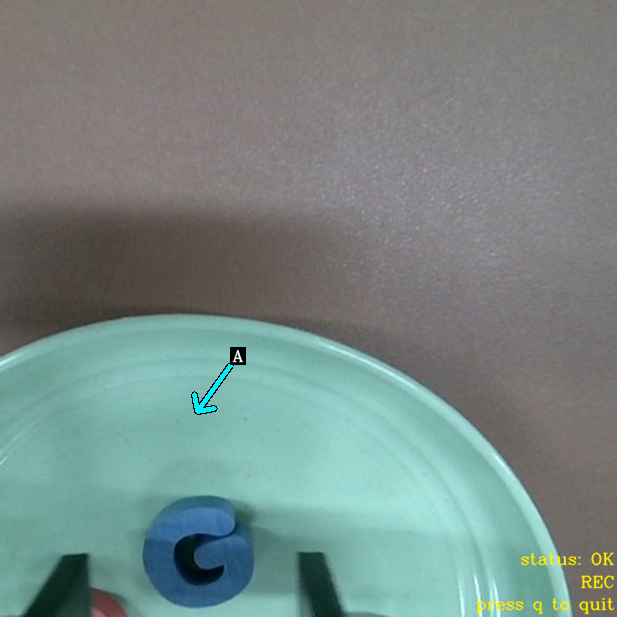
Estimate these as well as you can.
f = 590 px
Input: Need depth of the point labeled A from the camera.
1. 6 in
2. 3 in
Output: 1
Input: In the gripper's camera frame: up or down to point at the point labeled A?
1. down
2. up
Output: 2
